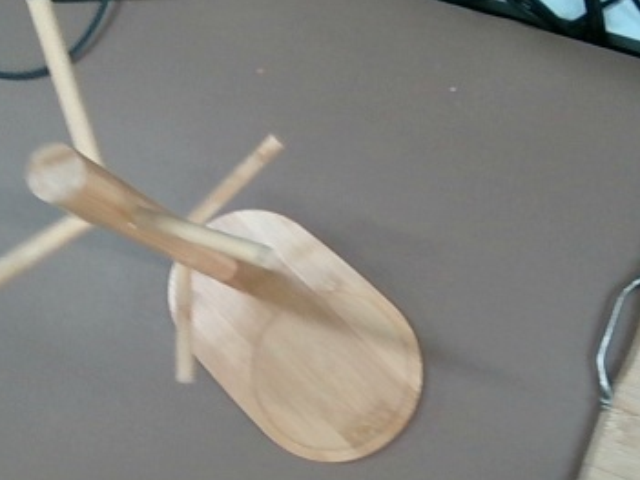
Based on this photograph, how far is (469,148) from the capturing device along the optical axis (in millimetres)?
558

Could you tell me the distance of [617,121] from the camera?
550mm

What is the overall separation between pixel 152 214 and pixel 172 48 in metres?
0.307

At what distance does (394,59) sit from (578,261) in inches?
8.39

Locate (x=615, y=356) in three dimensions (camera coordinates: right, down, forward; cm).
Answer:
(21.6, 8.6, 51.9)

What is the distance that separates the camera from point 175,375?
1.807 feet

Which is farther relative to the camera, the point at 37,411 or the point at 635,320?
the point at 37,411

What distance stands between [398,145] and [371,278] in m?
0.107

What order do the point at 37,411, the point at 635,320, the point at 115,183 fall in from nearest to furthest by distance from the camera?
the point at 115,183
the point at 635,320
the point at 37,411

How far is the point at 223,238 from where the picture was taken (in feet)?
1.019

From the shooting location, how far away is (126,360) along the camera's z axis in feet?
1.827

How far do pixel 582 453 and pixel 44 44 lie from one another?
0.444 metres

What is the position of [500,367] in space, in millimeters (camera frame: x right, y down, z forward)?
(135, 96, 528)

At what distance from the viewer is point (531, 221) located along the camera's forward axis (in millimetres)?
544

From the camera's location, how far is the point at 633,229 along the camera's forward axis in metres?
0.535

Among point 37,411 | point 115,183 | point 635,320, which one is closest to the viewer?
point 115,183

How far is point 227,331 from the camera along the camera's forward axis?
1.782 feet

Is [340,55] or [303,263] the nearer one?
[303,263]

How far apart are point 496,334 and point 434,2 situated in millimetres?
268

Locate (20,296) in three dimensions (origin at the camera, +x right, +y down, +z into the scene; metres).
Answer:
(-0.248, 0.047, 0.575)

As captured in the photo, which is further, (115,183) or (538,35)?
(538,35)

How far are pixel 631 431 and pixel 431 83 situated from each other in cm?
30.0

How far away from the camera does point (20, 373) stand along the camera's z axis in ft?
1.848
